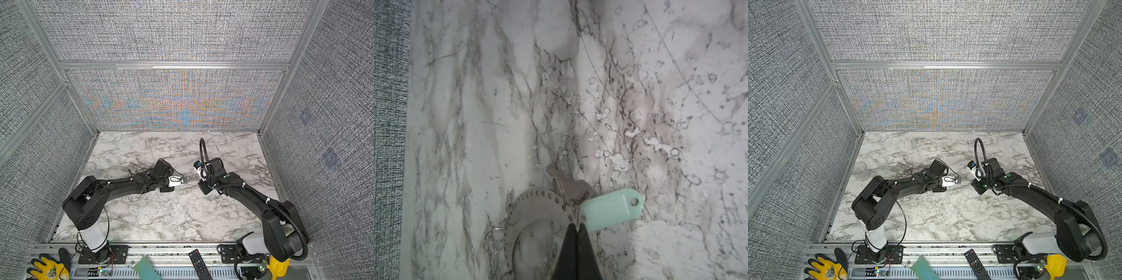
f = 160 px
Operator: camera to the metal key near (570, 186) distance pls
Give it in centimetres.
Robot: approximately 13.3 cm
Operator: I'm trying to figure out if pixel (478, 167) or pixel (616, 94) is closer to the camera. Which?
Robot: pixel (616, 94)
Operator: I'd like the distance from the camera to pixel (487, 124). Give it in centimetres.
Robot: approximately 21.0 cm
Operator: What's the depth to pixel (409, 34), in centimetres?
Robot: approximately 38.6 cm
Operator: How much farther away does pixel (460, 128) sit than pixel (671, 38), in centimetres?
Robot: approximately 14.2 cm
